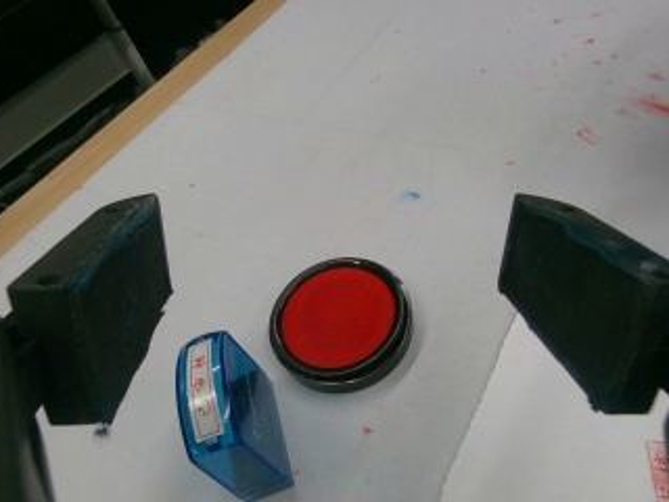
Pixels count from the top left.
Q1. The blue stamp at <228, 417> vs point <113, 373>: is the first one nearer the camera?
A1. No

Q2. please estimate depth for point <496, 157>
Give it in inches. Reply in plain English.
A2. From the lens, point <496, 157> is about 10.8 in away.

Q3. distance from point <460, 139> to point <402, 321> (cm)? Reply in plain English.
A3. A string stretched from point <460, 139> to point <402, 321> would measure 14.3 cm.

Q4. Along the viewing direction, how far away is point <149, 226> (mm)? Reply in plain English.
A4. In this image, the depth of point <149, 226> is roughly 96 mm.

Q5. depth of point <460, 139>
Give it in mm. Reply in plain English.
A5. Point <460, 139> sits 292 mm from the camera.

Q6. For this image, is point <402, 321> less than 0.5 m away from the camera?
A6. Yes

